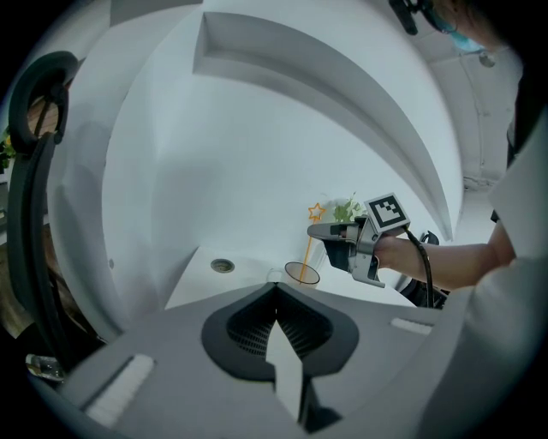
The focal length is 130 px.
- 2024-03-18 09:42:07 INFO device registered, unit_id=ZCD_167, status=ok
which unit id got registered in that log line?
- ZCD_167
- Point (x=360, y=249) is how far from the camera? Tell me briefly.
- 19.2 cm.
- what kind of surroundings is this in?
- indoors, a plain white area
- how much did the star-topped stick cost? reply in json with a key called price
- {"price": "can't tell from the photo"}
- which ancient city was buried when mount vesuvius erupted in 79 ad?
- pompeii was buried by the eruption, along with nearby herculaneum.
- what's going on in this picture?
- a fisheye view from a gripper shows a hand wearing a device with a square black and white marker, next to an orange stick with a star on top, in front of a white curved backdrop.
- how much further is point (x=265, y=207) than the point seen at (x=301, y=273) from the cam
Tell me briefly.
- 15.3 cm farther.
